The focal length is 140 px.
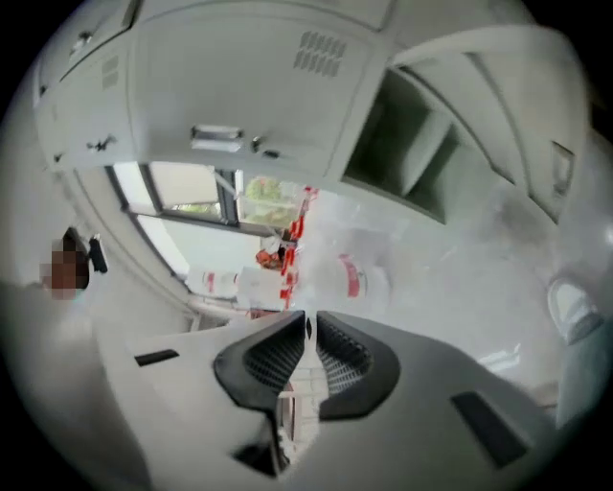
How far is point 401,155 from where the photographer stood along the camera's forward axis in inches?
13.99

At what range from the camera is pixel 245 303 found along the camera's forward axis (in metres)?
1.143

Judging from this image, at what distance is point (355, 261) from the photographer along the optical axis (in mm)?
749

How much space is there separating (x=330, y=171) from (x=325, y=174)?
13mm

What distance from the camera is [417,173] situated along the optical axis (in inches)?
12.22

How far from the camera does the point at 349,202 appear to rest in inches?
21.15

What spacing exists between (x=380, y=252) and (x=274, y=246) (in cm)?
100.2

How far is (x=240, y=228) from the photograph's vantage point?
4.620 ft

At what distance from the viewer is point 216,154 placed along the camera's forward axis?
0.236m

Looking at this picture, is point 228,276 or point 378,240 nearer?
point 378,240

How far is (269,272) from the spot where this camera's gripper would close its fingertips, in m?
1.262

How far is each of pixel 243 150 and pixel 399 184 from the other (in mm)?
410

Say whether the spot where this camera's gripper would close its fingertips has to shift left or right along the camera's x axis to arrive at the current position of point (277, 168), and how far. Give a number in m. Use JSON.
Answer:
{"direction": "left", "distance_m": 0.056}

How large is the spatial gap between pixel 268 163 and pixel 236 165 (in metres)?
0.069

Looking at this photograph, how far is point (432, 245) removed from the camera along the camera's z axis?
0.469 meters

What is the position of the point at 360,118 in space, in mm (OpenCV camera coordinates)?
(89, -213, 195)

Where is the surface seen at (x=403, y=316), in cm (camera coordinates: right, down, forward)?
(42.6, 33.4, 53.8)

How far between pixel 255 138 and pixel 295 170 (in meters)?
0.098

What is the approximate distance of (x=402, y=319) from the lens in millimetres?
539

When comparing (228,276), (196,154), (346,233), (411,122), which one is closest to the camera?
(196,154)

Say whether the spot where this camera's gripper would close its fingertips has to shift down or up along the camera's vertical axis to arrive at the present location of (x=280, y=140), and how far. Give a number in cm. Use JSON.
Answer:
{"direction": "up", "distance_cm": 23.7}

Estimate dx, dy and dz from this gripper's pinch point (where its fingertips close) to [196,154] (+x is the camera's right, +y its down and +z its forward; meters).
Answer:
(-0.224, -0.234, 0.121)

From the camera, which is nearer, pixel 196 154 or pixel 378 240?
pixel 196 154

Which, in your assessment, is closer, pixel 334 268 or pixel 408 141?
pixel 408 141

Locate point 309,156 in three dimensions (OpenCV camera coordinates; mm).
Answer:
(3, -164, 253)

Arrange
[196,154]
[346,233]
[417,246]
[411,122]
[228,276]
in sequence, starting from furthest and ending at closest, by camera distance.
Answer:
[228,276] → [346,233] → [417,246] → [411,122] → [196,154]

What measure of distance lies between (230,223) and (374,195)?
1444 mm
